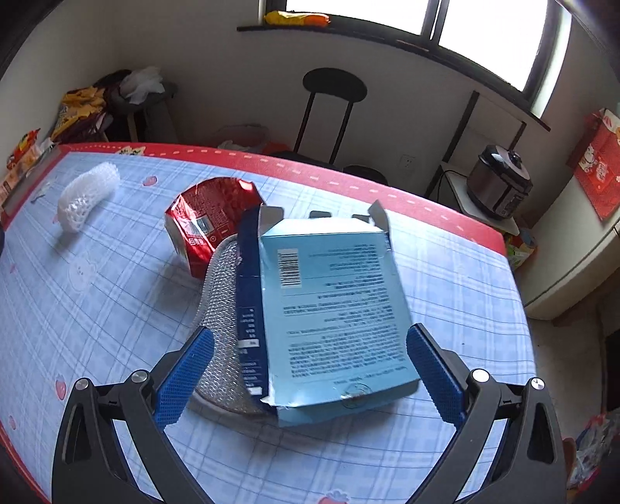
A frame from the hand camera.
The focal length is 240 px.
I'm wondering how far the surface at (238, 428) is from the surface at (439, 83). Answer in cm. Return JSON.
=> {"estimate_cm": 119.4}
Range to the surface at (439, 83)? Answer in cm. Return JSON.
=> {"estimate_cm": 69.1}
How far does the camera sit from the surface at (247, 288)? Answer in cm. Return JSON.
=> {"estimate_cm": 17.1}
